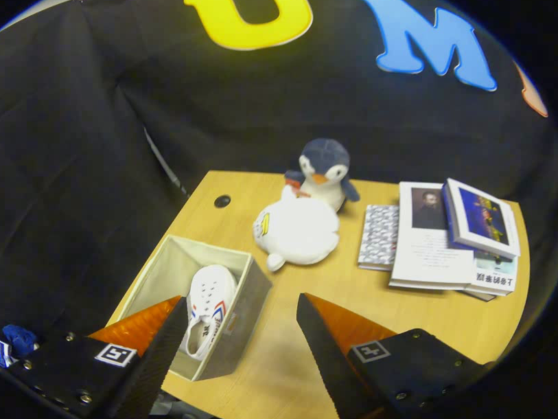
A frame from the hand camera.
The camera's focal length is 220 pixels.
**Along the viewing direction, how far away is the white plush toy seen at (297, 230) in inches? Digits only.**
16.9

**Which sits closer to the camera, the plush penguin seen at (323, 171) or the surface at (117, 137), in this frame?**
plush penguin seen at (323, 171)

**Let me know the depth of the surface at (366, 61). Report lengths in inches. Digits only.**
14.3

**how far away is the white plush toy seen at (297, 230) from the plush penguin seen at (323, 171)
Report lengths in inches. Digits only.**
5.5

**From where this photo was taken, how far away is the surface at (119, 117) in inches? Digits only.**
27.5

